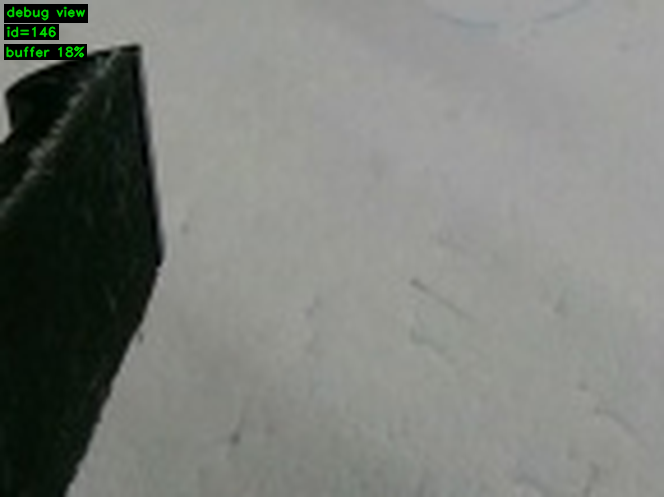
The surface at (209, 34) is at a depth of 21.3 cm.
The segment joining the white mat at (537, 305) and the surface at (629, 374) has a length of 2.0 cm.
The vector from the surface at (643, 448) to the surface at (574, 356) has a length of 1.9 cm.
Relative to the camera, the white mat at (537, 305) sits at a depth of 18.1 cm.
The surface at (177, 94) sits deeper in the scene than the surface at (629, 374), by 2.8 cm.
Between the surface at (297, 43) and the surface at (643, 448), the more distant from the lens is the surface at (297, 43).
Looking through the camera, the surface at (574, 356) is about 17.6 cm away.
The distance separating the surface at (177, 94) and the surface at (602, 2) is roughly 10.3 cm.
